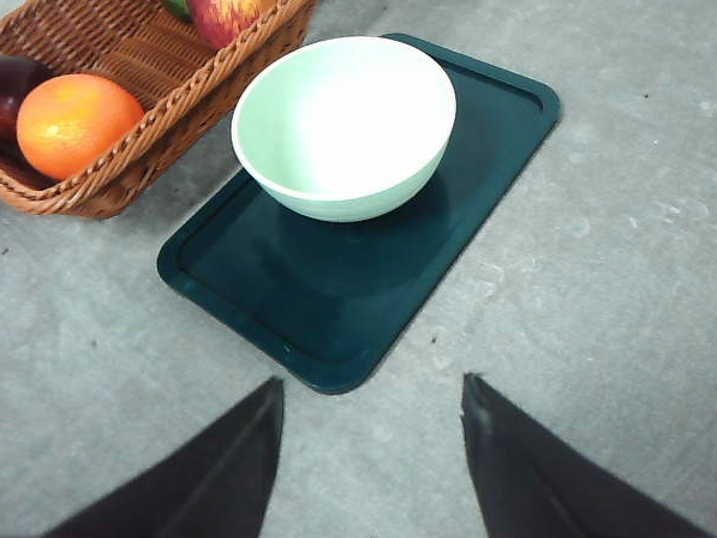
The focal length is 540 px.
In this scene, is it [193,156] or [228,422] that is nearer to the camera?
[228,422]

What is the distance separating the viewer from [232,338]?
1.069 ft

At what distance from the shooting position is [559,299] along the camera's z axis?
0.312 metres

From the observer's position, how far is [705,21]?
1.354 feet

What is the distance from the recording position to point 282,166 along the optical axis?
0.355 m

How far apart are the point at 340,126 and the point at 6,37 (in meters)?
0.263

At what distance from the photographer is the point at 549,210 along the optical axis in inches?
13.50

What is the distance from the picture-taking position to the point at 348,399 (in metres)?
0.298

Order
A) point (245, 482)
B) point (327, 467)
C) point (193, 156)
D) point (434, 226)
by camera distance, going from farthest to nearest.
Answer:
point (193, 156)
point (434, 226)
point (327, 467)
point (245, 482)

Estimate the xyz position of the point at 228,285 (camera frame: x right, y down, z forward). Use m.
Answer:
(-0.080, 0.010, 0.339)

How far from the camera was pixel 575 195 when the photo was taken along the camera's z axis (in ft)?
1.139

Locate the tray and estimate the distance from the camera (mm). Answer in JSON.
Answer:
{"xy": [336, 299], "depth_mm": 325}

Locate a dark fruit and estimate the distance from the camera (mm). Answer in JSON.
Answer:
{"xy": [6, 89], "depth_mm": 368}

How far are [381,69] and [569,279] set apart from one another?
18.1 centimetres

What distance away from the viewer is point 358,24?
0.462m

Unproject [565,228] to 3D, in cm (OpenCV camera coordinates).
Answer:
(12.8, -2.5, 33.5)

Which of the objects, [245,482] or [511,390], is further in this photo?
[511,390]

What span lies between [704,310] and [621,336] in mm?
49

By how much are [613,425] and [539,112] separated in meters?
0.217
